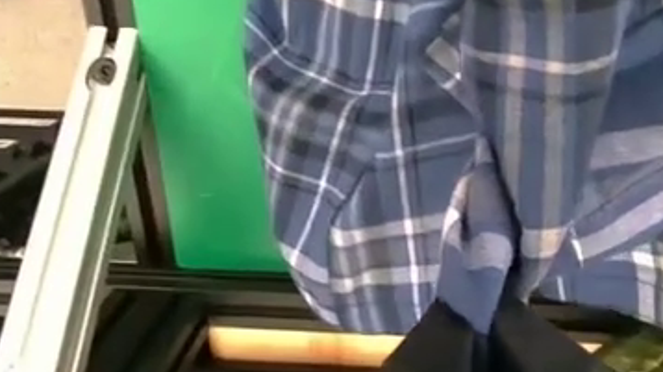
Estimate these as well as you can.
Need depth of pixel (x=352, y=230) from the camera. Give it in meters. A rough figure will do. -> roughly 0.18 meters
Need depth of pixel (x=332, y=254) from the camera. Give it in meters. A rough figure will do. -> roughly 0.19 meters
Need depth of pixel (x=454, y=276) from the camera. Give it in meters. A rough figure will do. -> roughly 0.09 meters
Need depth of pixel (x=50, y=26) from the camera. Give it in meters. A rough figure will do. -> roughly 1.18 meters
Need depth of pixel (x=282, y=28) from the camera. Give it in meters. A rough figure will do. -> roughly 0.21 meters
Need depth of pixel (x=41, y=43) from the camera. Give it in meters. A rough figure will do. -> roughly 1.19 meters
